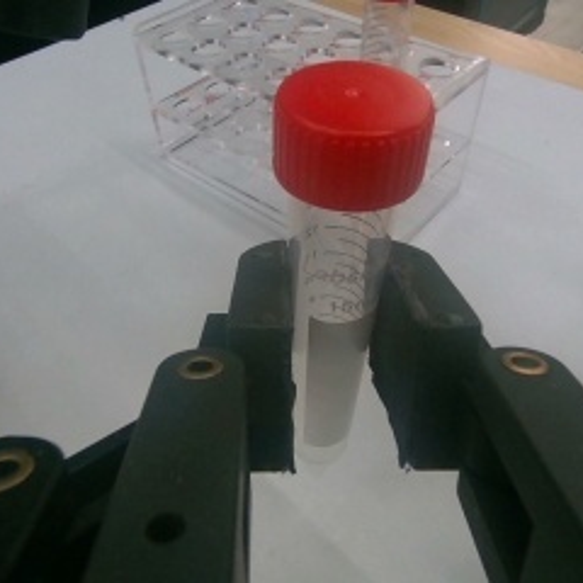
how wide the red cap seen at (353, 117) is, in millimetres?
Around 18 millimetres.
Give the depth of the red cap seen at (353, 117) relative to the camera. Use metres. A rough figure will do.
Around 0.06 metres.
